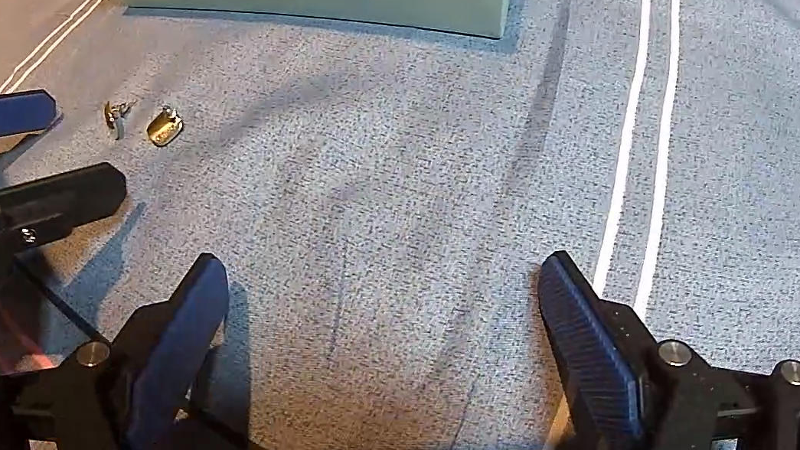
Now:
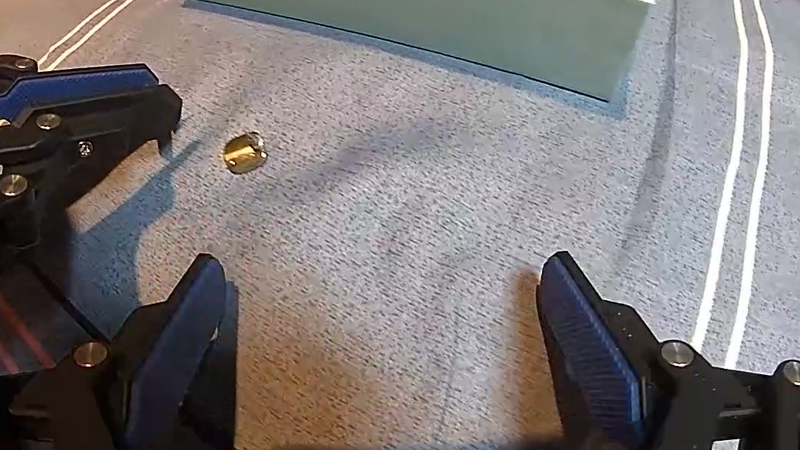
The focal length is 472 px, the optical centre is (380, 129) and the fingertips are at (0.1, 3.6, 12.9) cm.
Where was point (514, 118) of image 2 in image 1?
[403, 64]
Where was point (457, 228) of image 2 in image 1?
[347, 165]
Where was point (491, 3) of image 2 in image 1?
out of view
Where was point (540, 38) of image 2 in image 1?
out of view
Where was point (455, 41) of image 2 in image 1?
[350, 6]
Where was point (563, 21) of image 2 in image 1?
out of view
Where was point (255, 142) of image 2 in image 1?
[171, 113]
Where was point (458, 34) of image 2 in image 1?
out of view
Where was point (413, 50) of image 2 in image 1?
[314, 20]
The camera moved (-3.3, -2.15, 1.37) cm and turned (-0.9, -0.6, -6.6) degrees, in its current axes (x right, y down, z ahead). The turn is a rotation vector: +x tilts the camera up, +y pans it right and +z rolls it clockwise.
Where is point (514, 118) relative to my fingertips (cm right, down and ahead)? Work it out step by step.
Match in image 1: (403, 64)
Lens distortion: small
Without the rotation = (403, 64) rotated by (0.9, 0.6, 6.6) degrees = (416, 60)
Shift in x = 416 - 514 = -98 px
Pixels from centre = 416 - 380 = 36 px
Depth = (focal length * move right - pixels from centre * move ahead) / shift = (472 * (-3.3) - 36 * 1.37) / (-98) = (-1557.6 - 49.32) / (-98) = -1606.92 / (-98) = 16.4 cm
Right of the camera = (x - centre x) * depth / focal length = (514 - 380) * 16.4 / 472 = 4.7 cm
Down from the camera = (y - centre y) * depth / focal length = (118 - 129) * 16.4 / 472 = -0.4 cm
From the fingertips = (right, down, depth) - fingertips = (4.7, -0.4, 16.4) - (0.1, 3.6, 12.9) = (4.6, -4.0, 3.5) cm
Between the fingers? no
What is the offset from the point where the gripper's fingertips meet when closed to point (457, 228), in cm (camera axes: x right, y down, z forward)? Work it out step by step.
Match in image 1: (347, 165)
Lens distortion: small
Without the rotation = (347, 165) rotated by (0.9, 0.6, 6.6) degrees = (348, 154)
Shift in x = 348 - 457 = -109 px
Pixels from centre = 348 - 380 = -32 px
Depth = (focal length * move right - pixels from centre * move ahead) / shift = (472 * (-3.3) - (-32) * 1.37) / (-109) = (-1557.6 - (-43.84)) / (-109) = -1513.76 / (-109) = 13.9 cm
Right of the camera = (x - centre x) * depth / focal length = (457 - 380) * 13.9 / 472 = 2.3 cm
Down from the camera = (y - centre y) * depth / focal length = (228 - 129) * 13.9 / 472 = 2.9 cm
From the fingertips = (right, down, depth) - fingertips = (2.3, 2.9, 13.9) - (0.1, 3.6, 12.9) = (2.2, -0.7, 1.0) cm
Between the fingers? maybe
